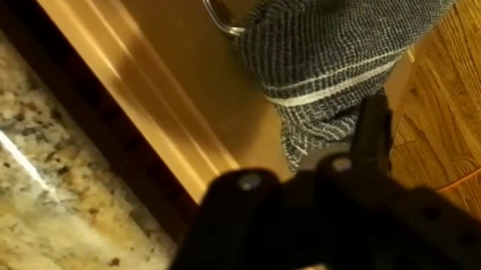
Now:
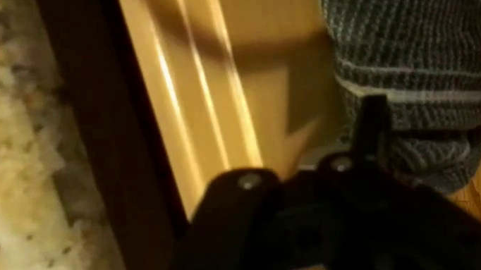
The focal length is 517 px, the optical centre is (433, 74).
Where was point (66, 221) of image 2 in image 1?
[146, 235]
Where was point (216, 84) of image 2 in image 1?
[196, 132]
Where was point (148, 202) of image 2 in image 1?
[173, 217]
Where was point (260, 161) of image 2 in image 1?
[239, 167]
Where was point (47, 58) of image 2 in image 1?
[99, 152]
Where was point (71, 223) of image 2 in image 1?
[149, 235]
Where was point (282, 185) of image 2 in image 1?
on the gripper
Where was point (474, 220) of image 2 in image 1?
on the gripper
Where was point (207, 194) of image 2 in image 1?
on the gripper
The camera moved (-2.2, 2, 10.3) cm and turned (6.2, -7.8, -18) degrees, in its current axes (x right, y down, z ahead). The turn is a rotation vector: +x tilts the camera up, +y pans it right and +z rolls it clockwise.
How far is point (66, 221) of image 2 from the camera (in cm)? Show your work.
In image 1: (146, 235)
Lens distortion: small
Corrected for the turn = (146, 235) rotated by (-6.2, 7.8, 18) degrees = (183, 200)
Parallax in x = 183 - 66 = 117 px
Pixels from centre = 183 - 433 = -250 px
Depth = (focal length · move right - pixels from centre · move ahead) / parallax = (517 · (-2.2) - (-250) · 10.3) / 117 = (-1137.4 - (-2575)) / 117 = 1437.6 / 117 = 12.3 cm
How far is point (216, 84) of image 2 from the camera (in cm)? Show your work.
In image 1: (196, 132)
Lens distortion: small
Corrected for the turn = (196, 132) rotated by (-6.2, 7.8, 18) degrees = (259, 121)
Parallax in x = 259 - 216 = 43 px
Pixels from centre = 259 - 433 = -174 px
Depth = (focal length · move right - pixels from centre · move ahead) / parallax = (517 · (-2.2) - (-174) · 10.3) / 43 = (-1137.4 - (-1792.2)) / 43 = 654.8 / 43 = 15.2 cm
